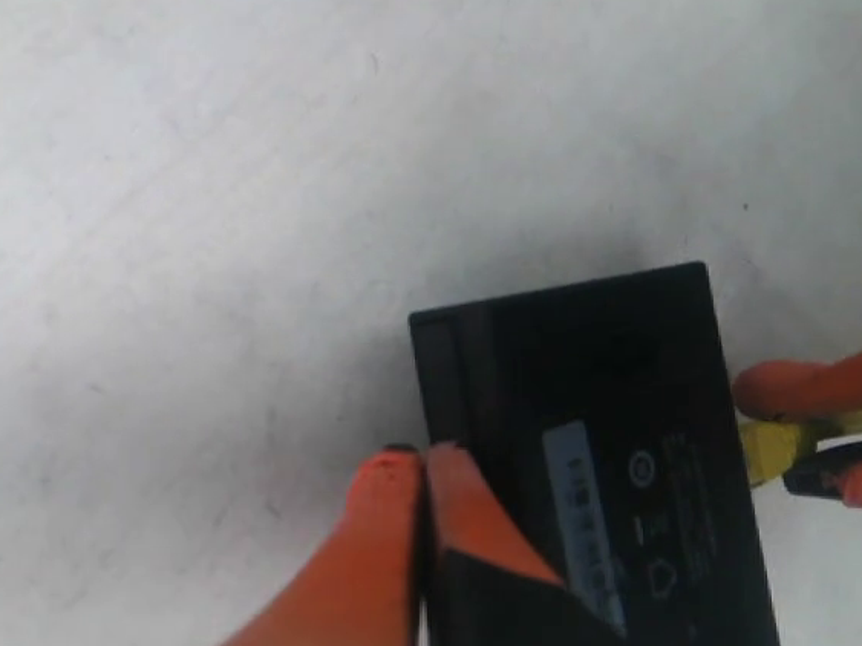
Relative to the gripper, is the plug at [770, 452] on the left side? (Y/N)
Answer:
N
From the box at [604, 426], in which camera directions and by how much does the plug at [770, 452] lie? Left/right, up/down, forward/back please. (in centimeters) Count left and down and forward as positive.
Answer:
(-4.3, 1.1, 3.3)
